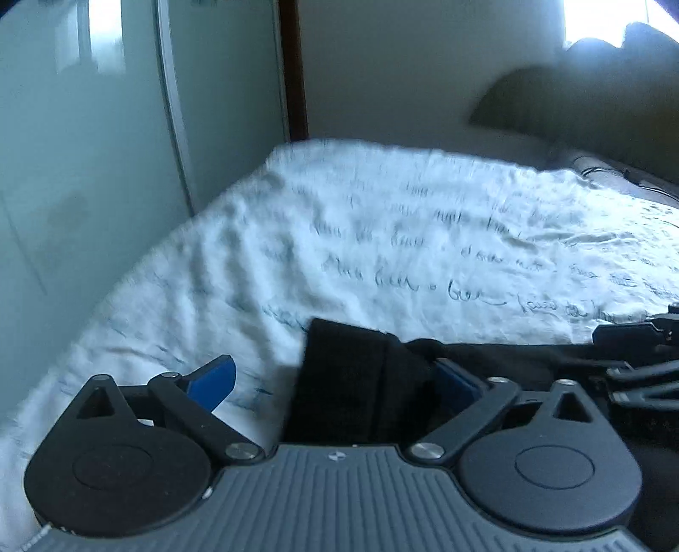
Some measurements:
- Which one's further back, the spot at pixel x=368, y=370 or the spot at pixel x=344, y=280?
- The spot at pixel x=344, y=280.
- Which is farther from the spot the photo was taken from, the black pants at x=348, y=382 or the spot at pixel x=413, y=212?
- I'd go with the spot at pixel x=413, y=212.
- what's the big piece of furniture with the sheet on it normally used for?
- it's a bed, so it's normally used for sleeping or resting.
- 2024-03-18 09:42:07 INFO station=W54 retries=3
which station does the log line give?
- station W54
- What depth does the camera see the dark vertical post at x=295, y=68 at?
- Roughly 1.109 m.
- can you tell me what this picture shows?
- a robot gripper with its fingers apart is in front of a bed with a white sheet covered in handwriting-style print, with some black fabric lying on it and part of another dark mechanical device at the right.
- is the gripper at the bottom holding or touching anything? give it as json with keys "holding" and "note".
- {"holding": "unclear", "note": "the fingers are apart and black fabric is right by them, but a firm grip can't be made out"}
